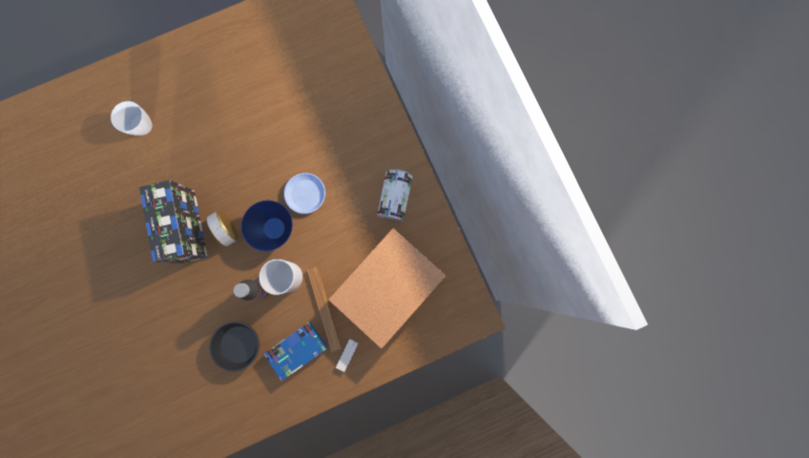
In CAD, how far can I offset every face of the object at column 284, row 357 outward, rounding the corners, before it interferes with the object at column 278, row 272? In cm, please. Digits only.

8.7

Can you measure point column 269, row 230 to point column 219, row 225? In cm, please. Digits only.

12.2

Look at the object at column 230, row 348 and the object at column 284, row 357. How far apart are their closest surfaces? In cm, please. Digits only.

1.4

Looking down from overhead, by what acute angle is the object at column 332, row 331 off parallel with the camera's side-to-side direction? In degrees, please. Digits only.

72

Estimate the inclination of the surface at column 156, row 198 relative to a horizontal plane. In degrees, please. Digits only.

0

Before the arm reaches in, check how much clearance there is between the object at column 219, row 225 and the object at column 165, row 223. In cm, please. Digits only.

3.8

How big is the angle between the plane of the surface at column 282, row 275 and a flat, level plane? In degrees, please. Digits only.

0

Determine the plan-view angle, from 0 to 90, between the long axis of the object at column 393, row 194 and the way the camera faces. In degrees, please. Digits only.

12

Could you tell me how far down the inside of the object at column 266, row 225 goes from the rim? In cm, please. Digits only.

6.0

